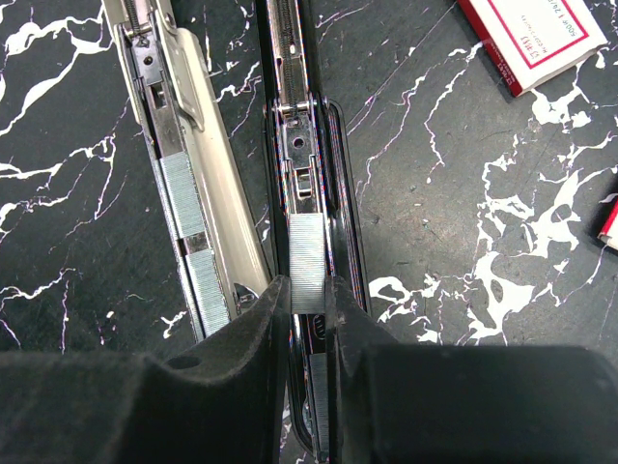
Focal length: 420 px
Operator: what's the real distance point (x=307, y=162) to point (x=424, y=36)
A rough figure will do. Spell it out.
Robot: nine centimetres
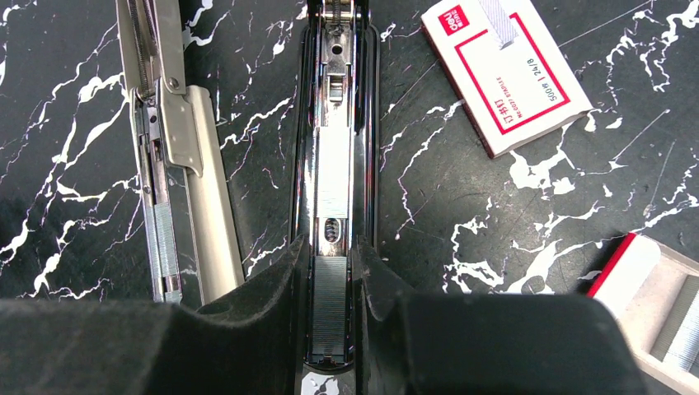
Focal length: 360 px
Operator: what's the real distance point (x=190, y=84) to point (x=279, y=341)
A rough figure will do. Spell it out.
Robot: eighteen centimetres
